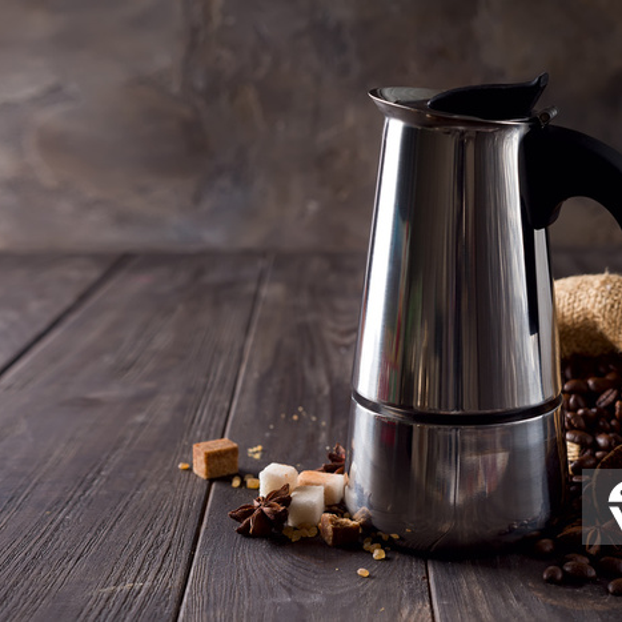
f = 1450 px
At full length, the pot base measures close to 8.8 cm.
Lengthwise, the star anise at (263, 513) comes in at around 2.7 cm.
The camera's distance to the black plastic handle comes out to 56.0 cm.
